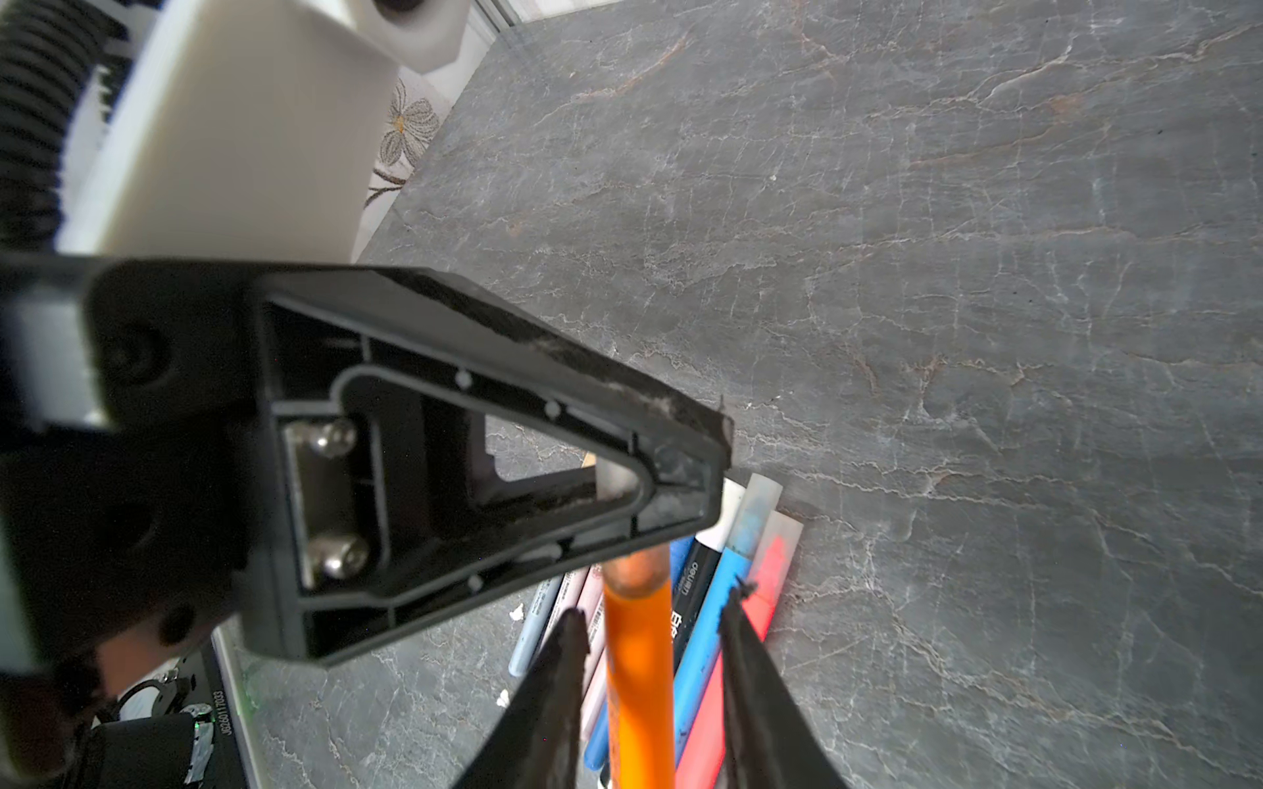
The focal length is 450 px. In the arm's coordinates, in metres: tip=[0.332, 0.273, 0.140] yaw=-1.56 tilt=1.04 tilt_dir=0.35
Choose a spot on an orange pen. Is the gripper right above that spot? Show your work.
Orange pen: pixel (639, 677)
Going straight down, the gripper lands at: (645, 637)
Gap right in the image ≈ 0.000 m
Gap up in the image ≈ -0.007 m
Image right, in the arm's axes = (cos(yaw), sin(yaw)) = (cos(-1.56), sin(-1.56)) = (0.011, -1.000)
Image up, in the arm's axes = (-sin(yaw), cos(yaw)) = (1.000, 0.011)
Move = gap right × image right + gap up × image up = 0.000 × (0.011, -1.000) + (-0.007) × (1.000, 0.011) = (-0.007, 0.000) m
New position = tip + move = (0.332, 0.273) + (-0.007, 0.000) = (0.325, 0.273) m
Length of the move = √((-0.007)² + 0.000²) = 0.007 m
Lined up (within 0.02 m)? 0.007 < 0.02, so yes
